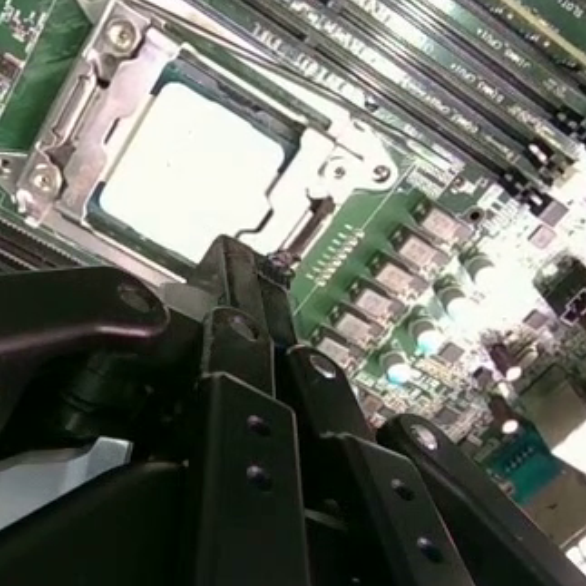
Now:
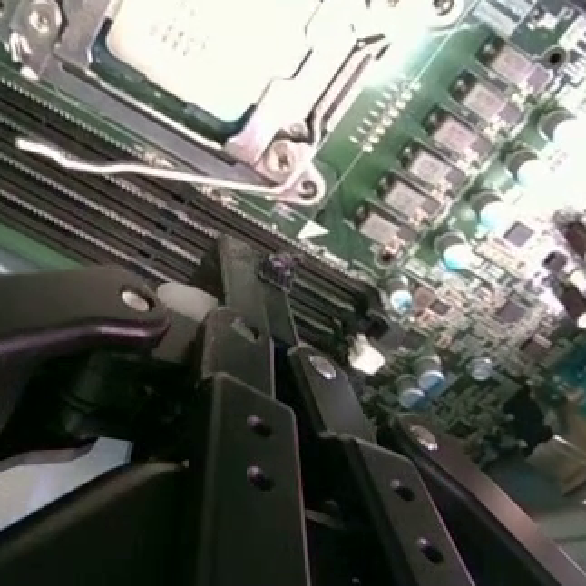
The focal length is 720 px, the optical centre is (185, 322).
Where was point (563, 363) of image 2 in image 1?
[493, 458]
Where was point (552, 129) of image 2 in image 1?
[474, 272]
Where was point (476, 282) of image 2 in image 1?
[416, 391]
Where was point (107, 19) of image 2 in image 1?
[101, 182]
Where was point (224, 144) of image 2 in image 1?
hidden
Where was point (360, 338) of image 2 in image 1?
hidden
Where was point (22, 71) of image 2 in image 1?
[26, 219]
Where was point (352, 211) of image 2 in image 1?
[309, 333]
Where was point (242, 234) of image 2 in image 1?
hidden
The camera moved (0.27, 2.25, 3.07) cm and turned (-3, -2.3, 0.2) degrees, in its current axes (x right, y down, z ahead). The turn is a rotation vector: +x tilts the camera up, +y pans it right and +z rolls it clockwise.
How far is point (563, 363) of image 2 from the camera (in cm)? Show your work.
Match in image 1: (493, 458)
Lens distortion: small
Without the rotation = (493, 458) rotated by (3, 2.3, -0.2) degrees = (525, 420)
Parallax in y = 420 − 363 = 57 px
Pixels from centre = 420 − 322 = 98 px
Depth = (focal length × move down − pixels from centre × move ahead) ÷ parallax = (720 × 2.25 − 98 × 3.07) ÷ 57 = (1620 − 300.86) ÷ 57 = 1319.14 ÷ 57 = 23.1 cm
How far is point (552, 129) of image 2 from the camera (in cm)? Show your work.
Match in image 1: (474, 272)
Lens distortion: small
Without the rotation = (474, 272) rotated by (3, 2.3, -0.2) degrees = (509, 232)
Parallax in y = 232 − 129 = 103 px
Pixels from centre = 232 − 322 = -90 px
Depth = (focal length × move down − pixels from centre × move ahead) ÷ parallax = (720 × 2.25 − (-90) × 3.07) ÷ 103 = (1620 − (-276.3)) ÷ 103 = 1896.3 ÷ 103 = 18.4 cm
